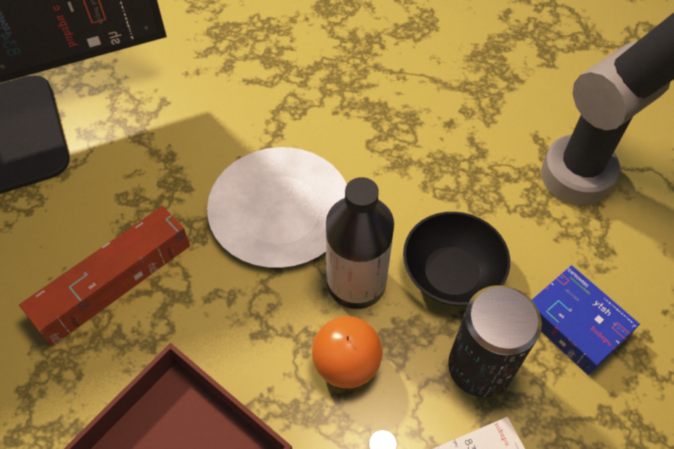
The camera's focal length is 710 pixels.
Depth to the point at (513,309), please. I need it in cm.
62.5 centimetres.
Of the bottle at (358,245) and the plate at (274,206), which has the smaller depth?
The bottle.
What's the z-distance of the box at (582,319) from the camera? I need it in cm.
72.0 centimetres.
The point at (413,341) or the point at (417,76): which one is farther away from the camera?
The point at (417,76).
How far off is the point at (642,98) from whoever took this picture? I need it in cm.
68.7 centimetres.
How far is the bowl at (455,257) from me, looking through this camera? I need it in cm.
78.7 centimetres.
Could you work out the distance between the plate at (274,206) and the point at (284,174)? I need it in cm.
4.6 centimetres.
